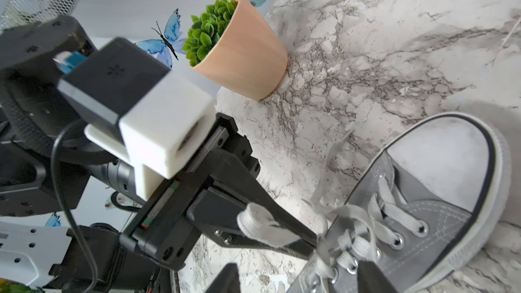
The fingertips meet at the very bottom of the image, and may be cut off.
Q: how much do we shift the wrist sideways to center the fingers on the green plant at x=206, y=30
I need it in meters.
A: 0.139 m left
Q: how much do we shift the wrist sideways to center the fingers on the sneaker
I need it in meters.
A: 0.078 m right
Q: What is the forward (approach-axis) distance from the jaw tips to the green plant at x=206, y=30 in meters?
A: 0.348 m
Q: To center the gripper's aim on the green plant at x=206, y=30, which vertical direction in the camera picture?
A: up
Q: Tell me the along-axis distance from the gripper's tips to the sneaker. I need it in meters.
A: 0.054 m
